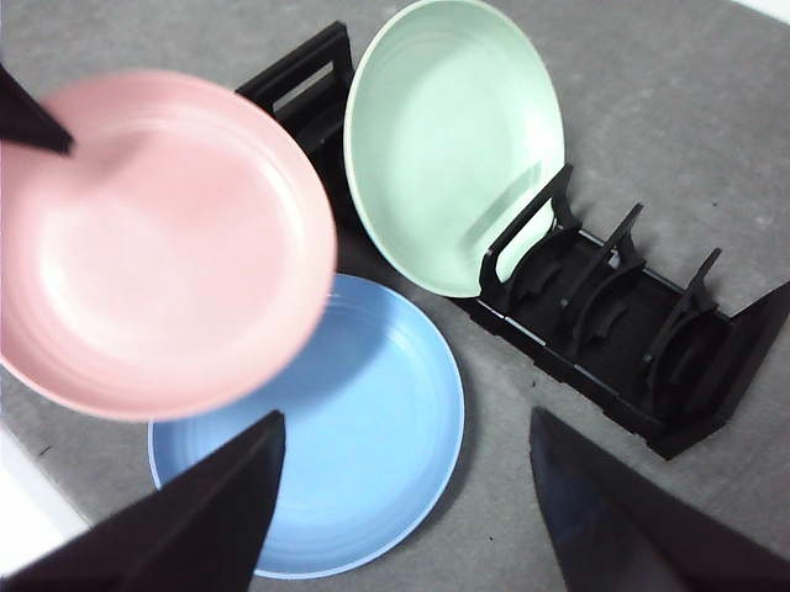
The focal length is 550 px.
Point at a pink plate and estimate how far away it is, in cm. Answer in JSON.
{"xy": [168, 252], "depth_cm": 31.6}
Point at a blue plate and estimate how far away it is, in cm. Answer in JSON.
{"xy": [368, 400], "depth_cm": 38.0}
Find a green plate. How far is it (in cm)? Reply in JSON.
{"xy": [453, 141], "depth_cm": 40.6}
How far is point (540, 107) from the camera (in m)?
0.429
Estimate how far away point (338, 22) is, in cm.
46.1
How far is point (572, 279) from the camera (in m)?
0.429
